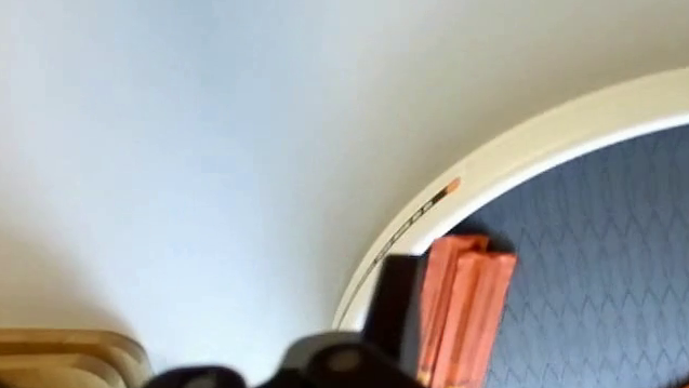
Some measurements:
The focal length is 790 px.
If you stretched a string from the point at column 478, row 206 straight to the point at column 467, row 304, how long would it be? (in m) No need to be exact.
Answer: 0.06
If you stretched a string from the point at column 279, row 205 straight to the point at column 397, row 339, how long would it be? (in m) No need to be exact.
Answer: 0.28
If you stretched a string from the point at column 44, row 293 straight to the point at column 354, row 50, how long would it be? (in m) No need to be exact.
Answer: 0.23
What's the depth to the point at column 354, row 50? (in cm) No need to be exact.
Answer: 35
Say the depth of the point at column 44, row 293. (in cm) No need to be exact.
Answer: 46
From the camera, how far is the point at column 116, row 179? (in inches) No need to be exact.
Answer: 16
